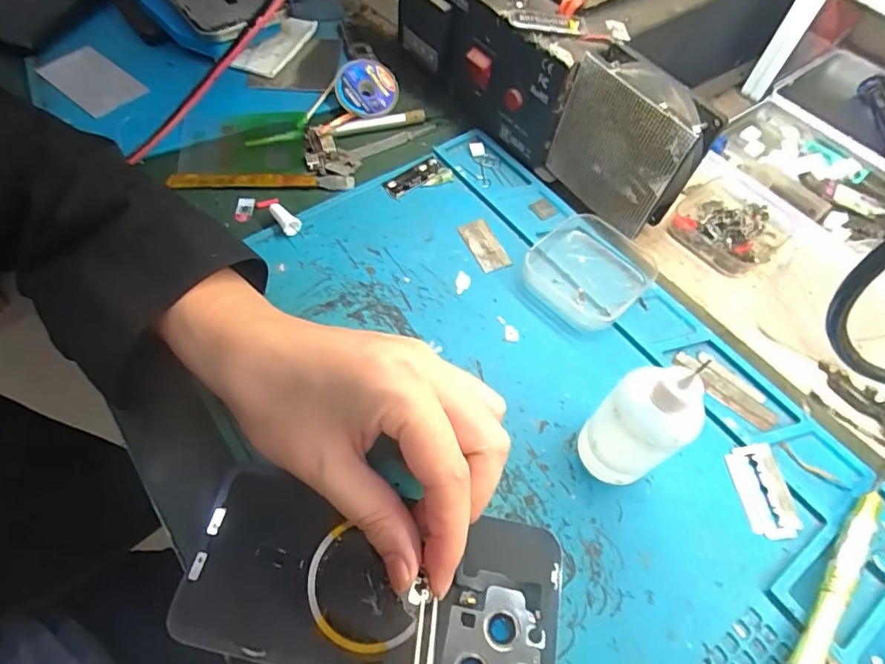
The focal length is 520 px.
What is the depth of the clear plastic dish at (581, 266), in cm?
30.6
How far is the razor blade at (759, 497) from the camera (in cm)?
25.0
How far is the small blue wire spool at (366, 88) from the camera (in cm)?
38.8
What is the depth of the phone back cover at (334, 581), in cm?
22.3
